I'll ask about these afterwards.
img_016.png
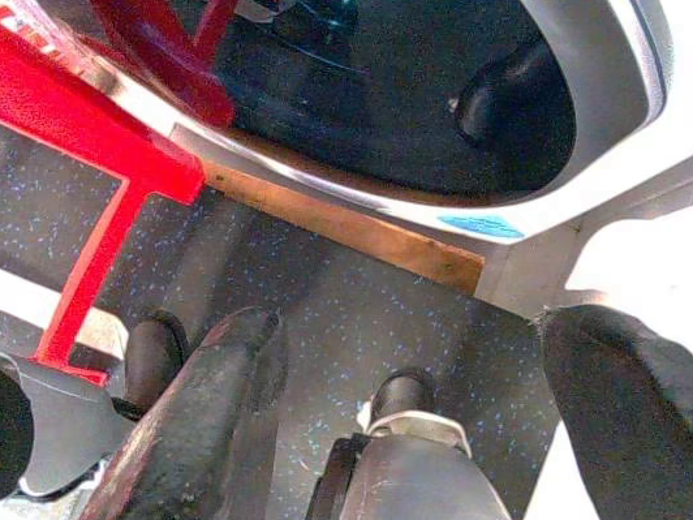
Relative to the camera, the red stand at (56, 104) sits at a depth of 392 millimetres.
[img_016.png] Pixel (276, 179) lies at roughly 678 millimetres from the camera.
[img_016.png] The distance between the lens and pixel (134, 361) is 562 millimetres.
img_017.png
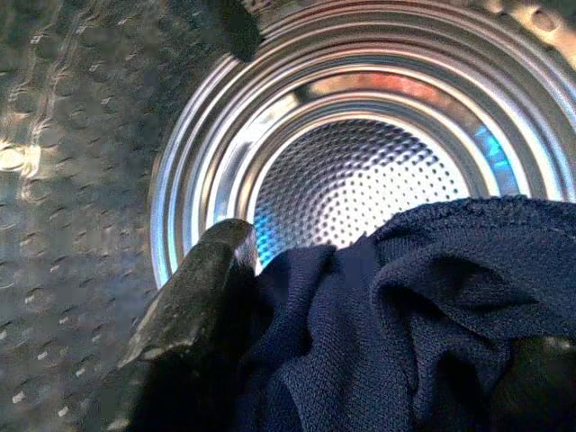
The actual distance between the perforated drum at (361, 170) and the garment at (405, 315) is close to 456 millimetres.
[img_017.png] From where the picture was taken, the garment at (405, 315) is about 68 millimetres away.
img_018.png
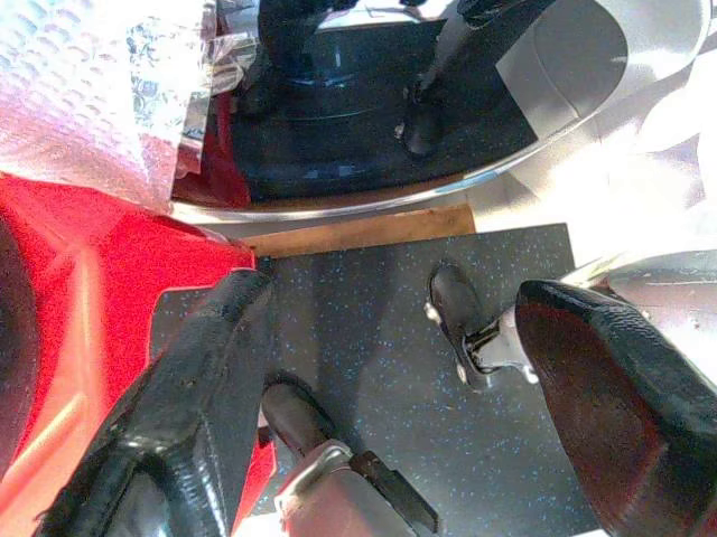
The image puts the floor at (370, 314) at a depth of 712 millimetres.
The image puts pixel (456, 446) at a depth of 717 millimetres.
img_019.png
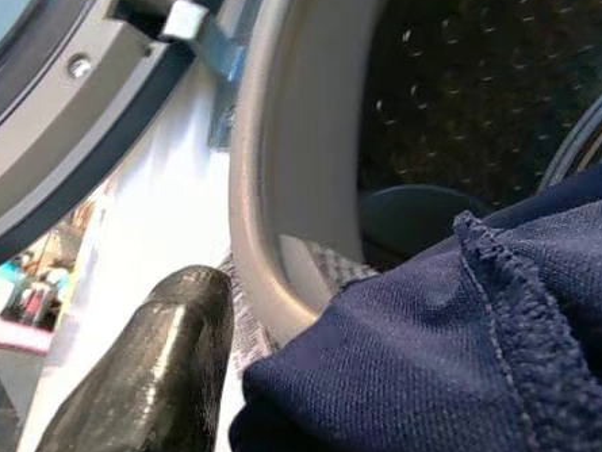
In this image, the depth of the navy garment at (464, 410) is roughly 56 millimetres.
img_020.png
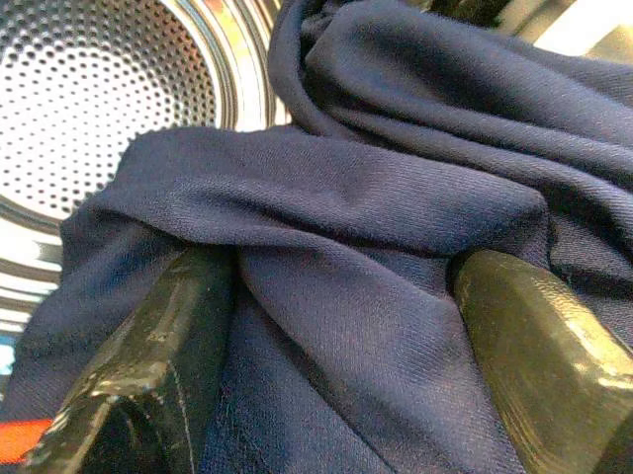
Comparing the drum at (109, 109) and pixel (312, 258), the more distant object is the drum at (109, 109).
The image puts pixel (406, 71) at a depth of 104 millimetres.
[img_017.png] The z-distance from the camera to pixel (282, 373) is 63 millimetres.
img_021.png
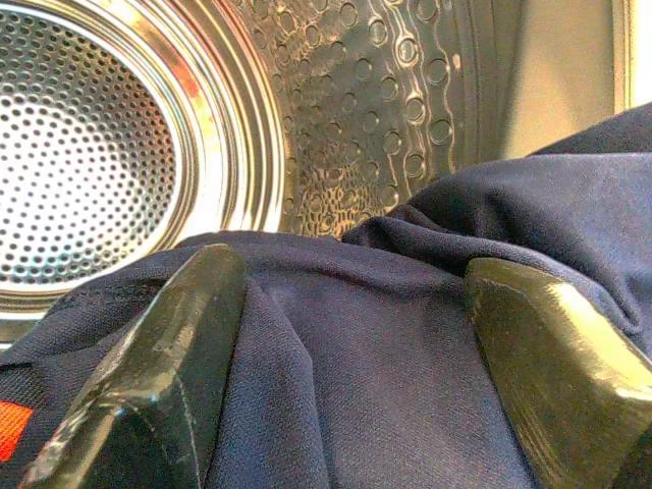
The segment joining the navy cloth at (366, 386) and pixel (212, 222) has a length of 558 millimetres.
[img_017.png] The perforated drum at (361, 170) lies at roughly 510 millimetres from the camera.
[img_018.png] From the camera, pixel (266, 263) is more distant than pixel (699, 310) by 441 millimetres.
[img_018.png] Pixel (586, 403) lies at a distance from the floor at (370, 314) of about 639 millimetres.
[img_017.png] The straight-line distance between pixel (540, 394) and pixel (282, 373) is 44 millimetres.
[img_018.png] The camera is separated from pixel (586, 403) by 76 millimetres.
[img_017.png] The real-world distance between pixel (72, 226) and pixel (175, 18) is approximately 272 millimetres.
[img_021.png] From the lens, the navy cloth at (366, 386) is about 87 millimetres away.
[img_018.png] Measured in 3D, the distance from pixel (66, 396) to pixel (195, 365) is 221 millimetres.
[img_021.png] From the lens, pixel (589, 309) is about 69 millimetres away.
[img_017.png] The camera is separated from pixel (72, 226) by 403 millimetres.
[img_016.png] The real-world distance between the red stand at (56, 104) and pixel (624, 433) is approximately 434 millimetres.
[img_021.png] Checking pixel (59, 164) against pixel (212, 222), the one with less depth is pixel (59, 164).
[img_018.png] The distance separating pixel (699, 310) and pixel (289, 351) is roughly 533 millimetres.
